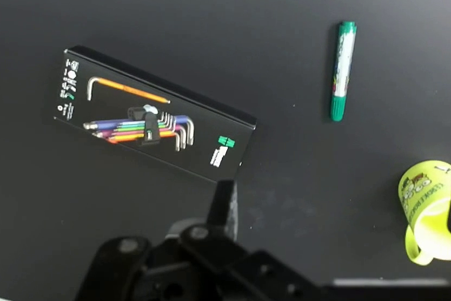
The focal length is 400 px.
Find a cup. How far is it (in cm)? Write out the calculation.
Position in the image: (419, 189)
Opposite edges: (429, 160), (434, 258)
Apparent span = sqrt((434 - 429)^2 + (258 - 160)^2) = 98 px
Real span ≈ 12.4 cm
Distance = focal length * real span / apparent span = 400 * 12.4 / 98 = 50.6 cm
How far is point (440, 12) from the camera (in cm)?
45.0
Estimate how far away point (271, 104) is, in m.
0.510
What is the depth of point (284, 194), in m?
0.562
